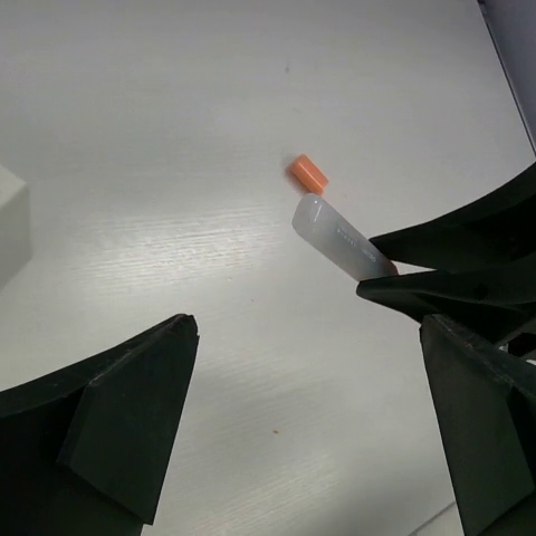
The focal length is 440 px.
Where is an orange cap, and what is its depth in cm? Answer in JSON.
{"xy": [303, 168], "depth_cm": 44.1}
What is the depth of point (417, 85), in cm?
60.7
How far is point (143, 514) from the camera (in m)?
0.109
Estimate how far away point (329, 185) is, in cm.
47.5
